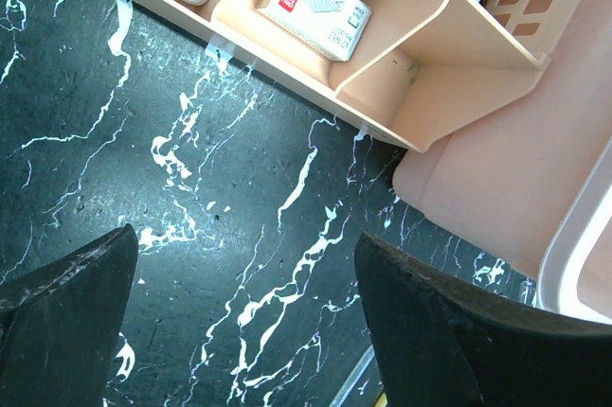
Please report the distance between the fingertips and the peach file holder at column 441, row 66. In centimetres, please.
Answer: approximately 20.7 centimetres
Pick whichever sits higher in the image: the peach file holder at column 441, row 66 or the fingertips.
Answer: the peach file holder at column 441, row 66
